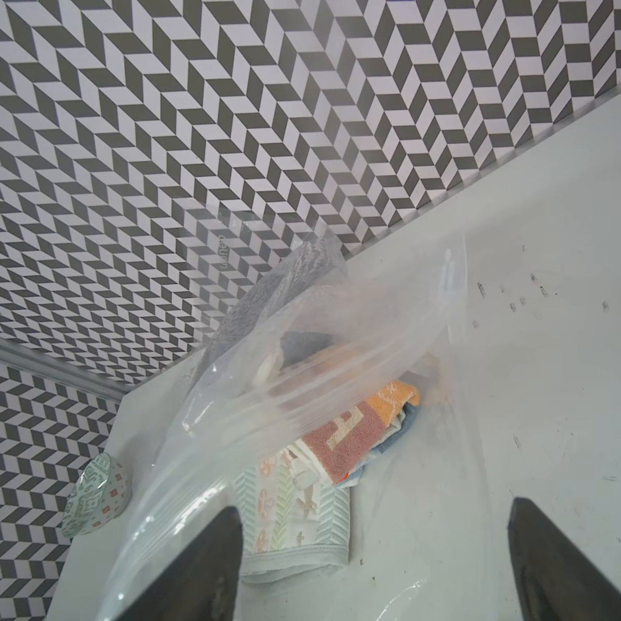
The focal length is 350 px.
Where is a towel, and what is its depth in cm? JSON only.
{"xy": [333, 449], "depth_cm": 34.4}
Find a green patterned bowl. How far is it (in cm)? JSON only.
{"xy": [102, 490], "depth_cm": 54.0}
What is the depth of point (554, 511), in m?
0.25
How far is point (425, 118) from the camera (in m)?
0.43
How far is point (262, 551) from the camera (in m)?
0.35
